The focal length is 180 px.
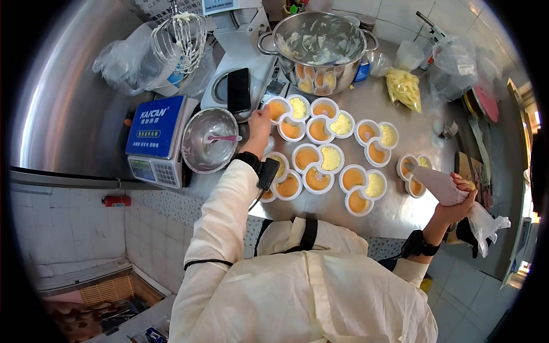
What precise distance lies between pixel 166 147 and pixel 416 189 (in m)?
0.800

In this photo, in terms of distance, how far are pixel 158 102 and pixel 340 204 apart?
0.727 m

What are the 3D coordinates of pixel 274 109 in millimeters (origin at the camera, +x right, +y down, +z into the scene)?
(-9, -184, 485)

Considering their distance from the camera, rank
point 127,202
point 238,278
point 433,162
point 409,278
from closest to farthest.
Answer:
point 238,278
point 409,278
point 433,162
point 127,202

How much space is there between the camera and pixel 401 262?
0.328m

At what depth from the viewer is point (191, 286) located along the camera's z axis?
7.00 inches

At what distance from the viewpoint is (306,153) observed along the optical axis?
52.3 cm

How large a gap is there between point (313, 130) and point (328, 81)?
0.500ft

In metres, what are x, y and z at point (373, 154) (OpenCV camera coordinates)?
(0.285, -0.054, 0.468)

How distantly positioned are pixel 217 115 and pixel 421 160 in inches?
26.61

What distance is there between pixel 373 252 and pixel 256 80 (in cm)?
137.5

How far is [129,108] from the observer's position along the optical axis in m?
0.565

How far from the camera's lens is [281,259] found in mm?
234

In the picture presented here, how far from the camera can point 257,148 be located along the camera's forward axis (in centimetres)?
39.0

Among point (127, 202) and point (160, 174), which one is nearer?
point (160, 174)

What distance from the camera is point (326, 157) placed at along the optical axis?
47.8cm

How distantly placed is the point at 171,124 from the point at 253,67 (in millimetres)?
330

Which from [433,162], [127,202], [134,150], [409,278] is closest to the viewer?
[409,278]

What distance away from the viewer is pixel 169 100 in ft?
1.640

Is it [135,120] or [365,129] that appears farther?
[135,120]

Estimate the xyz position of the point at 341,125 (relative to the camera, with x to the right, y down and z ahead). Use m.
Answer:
(0.184, -0.137, 0.471)

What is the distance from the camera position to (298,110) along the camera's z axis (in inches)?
19.57

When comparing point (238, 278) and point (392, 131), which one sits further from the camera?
point (392, 131)
